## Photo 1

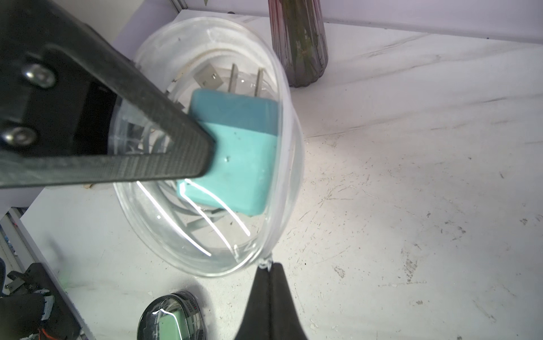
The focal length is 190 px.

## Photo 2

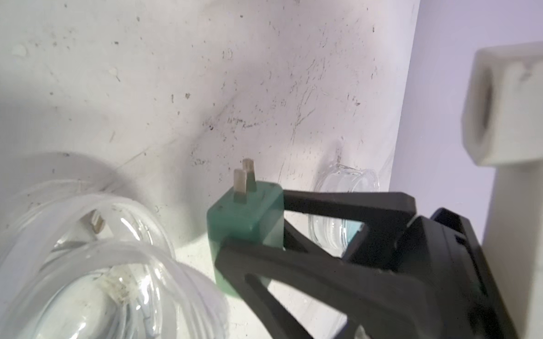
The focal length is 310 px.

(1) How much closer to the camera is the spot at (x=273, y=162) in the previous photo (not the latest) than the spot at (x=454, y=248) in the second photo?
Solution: 2.9 inches.
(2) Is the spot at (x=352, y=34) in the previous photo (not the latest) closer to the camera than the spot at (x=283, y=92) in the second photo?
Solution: No.
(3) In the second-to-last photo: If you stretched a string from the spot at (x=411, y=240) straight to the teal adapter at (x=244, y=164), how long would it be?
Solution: 11.0 inches.
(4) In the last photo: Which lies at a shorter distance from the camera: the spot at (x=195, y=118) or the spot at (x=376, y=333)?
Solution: The spot at (x=376, y=333).
